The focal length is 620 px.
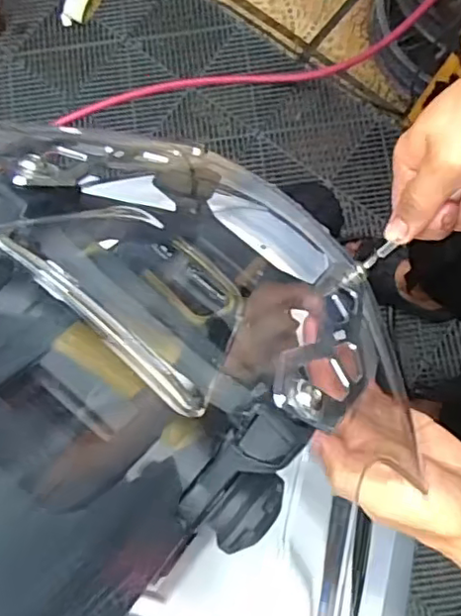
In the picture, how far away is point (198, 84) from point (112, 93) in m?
0.20

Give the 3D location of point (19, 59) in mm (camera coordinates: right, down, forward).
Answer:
(-490, -580, 1414)

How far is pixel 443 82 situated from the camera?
1132mm

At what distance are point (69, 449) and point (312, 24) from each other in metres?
1.40

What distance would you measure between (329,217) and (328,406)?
0.75 meters

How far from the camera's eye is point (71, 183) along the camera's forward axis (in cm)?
28.0

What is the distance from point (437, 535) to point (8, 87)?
4.563 ft

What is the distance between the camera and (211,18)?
1431 millimetres

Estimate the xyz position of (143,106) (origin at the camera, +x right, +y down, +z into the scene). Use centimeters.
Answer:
(-19.9, -46.8, 140.7)

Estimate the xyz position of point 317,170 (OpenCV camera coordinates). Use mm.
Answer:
(196, -312, 1379)

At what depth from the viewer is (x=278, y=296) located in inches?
15.30

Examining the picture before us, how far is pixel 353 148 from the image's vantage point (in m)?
1.38

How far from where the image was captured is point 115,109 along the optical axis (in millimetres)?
1409

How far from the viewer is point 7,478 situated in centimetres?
24.8

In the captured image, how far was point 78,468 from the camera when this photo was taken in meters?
0.27

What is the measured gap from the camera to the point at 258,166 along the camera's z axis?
1.38 m

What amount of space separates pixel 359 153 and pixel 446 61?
0.32m
